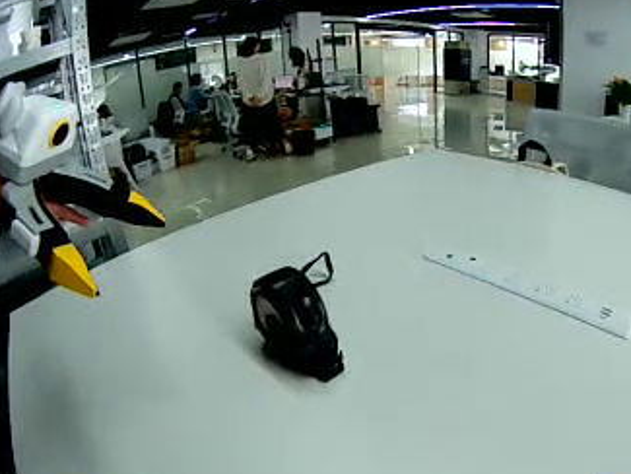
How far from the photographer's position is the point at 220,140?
5.72 metres

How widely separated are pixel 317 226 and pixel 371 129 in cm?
480.5

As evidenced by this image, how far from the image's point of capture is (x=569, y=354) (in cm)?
33.7

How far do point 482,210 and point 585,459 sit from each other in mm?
534

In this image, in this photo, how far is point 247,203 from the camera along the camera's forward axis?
3.29 meters

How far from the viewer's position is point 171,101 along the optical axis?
5.77 m

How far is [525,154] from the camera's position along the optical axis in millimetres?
1015

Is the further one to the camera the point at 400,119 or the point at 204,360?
the point at 400,119

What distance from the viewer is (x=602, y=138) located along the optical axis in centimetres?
88.7

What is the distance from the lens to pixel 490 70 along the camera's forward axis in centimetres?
557.3

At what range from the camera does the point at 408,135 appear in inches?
198.10

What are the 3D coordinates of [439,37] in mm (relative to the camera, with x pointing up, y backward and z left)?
(3138, -5616, -1775)

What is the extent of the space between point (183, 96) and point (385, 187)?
19.087 ft

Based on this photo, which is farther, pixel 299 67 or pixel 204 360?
pixel 299 67

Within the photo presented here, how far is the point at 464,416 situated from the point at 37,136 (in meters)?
0.43

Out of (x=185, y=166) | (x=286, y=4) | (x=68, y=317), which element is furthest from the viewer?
(x=286, y=4)

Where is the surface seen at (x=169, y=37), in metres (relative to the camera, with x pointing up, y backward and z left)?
(3.224, -5.762, 2.393)
